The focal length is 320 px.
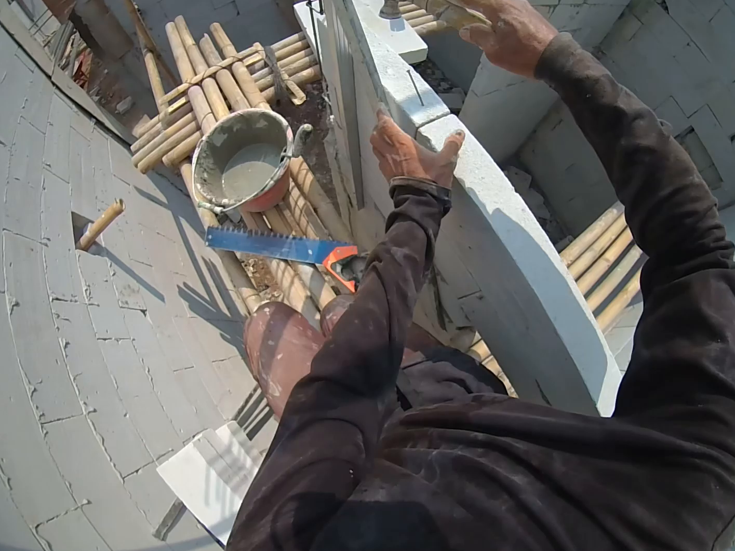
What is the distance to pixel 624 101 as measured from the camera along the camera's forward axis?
0.187 metres

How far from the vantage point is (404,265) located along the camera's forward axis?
1.267 ft

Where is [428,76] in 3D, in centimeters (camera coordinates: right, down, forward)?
(59.6, -203.0, 275.5)

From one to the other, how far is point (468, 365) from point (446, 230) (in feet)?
0.866

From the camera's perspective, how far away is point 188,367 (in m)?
1.306

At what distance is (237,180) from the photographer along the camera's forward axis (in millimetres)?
841

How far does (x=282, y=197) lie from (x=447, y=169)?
62.9cm

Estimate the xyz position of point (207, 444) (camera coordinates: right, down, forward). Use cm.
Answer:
(-44.8, 46.8, 71.5)

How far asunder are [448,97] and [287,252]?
2.911m

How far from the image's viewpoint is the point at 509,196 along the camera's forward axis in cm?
44.6

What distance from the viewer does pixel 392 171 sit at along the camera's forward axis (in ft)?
1.433

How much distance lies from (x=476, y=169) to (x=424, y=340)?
0.349m

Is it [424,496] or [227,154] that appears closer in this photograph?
[424,496]

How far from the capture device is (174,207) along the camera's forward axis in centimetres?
210.6

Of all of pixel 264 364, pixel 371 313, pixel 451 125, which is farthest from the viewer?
pixel 264 364

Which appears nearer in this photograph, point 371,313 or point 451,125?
point 371,313

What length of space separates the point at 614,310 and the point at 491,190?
0.936 metres

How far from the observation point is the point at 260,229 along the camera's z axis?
2.936ft

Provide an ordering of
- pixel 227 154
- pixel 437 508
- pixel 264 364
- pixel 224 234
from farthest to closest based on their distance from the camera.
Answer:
pixel 227 154, pixel 224 234, pixel 264 364, pixel 437 508

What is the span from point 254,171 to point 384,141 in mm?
558

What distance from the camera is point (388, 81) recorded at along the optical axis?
1.569 ft

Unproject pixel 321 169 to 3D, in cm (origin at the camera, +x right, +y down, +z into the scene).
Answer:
(-41.6, -93.7, 271.7)

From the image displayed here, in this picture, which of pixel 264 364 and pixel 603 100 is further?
pixel 264 364
